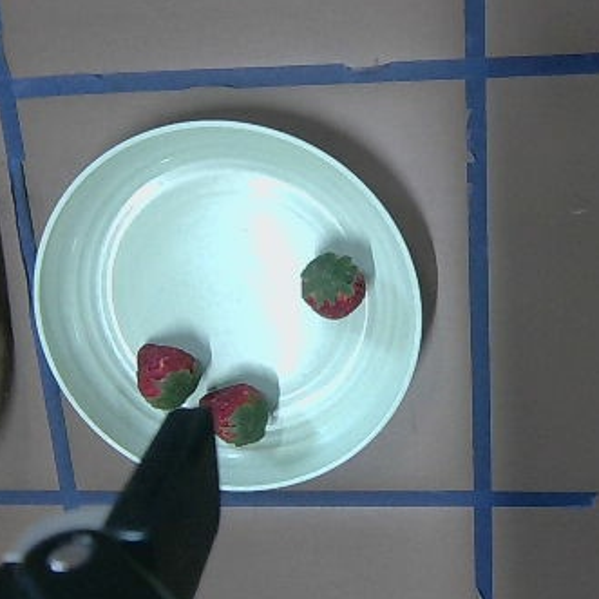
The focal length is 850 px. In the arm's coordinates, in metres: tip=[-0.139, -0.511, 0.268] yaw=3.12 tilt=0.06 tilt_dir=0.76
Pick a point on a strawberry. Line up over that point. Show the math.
Strawberry: at (330, 279)
Going straight down, the gripper lands at: (463, 169)
Error right in the picture ≈ -0.064 m
Error up in the picture ≈ -0.047 m
Picture right, in the arm's axes = (cos(yaw), sin(yaw)) = (cos(3.12), sin(3.12)) = (-1.000, 0.022)
Picture up, in the arm's axes = (-sin(yaw), cos(yaw)) = (-0.022, -1.000)
Move = error right * picture right + error up * picture up = -0.064 * (-1.000, 0.022) + (-0.047) * (-0.022, -1.000) = (0.065, 0.046) m
Goal = tip + move = (-0.139, -0.511) + (0.065, 0.046) = (-0.074, -0.465) m
Length of the move = sqrt(0.065^2 + 0.046^2) = 0.080 m
Lined up to begin with (within 0.02 m)? 0.080 >= 0.02, so no
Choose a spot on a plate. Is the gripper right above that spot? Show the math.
Plate: at (181, 239)
Going straight down, the gripper lands at: (463, 169)
Error right in the picture ≈ -0.143 m
Error up in the picture ≈ -0.035 m
Picture right, in the arm's axes = (cos(yaw), sin(yaw)) = (cos(3.12), sin(3.12)) = (-1.000, 0.022)
Picture up, in the arm's axes = (-sin(yaw), cos(yaw)) = (-0.022, -1.000)
Move = error right * picture right + error up * picture up = -0.143 * (-1.000, 0.022) + (-0.035) * (-0.022, -1.000) = (0.144, 0.032) m
Goal = tip + move = (-0.139, -0.511) + (0.144, 0.032) = (0.005, -0.479) m
Length of the move = sqrt(0.144^2 + 0.032^2) = 0.148 m
Lined up (within 0.02 m)? 0.148 >= 0.02, so no
